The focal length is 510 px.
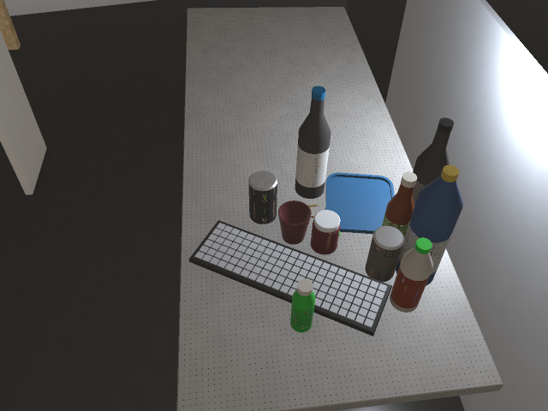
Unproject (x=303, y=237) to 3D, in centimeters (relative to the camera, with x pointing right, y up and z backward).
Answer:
(6.9, -7.5, -120.0)

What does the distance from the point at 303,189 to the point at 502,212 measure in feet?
1.962

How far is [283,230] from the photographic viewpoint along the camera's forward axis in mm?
1172

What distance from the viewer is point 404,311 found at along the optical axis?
1.076m

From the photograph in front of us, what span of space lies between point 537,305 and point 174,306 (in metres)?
1.318

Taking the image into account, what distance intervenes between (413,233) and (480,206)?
64.1cm

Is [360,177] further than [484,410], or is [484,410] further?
[484,410]

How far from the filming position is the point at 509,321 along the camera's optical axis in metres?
1.427

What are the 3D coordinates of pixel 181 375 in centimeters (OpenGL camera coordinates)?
(-17.4, -32.0, -98.0)

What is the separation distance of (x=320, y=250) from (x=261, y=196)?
18.2 centimetres

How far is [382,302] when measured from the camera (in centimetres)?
107.8

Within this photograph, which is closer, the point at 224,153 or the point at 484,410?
the point at 224,153

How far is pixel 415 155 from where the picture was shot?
2086 mm

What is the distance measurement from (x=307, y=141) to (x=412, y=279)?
0.394 m

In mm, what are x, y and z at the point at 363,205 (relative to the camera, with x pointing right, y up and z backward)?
(227, 1, -1290)

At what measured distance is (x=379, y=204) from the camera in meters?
1.293

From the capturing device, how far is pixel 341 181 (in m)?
1.347

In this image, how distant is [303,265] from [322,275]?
1.97 inches

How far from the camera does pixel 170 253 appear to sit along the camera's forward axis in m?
2.226

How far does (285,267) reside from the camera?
3.723 feet
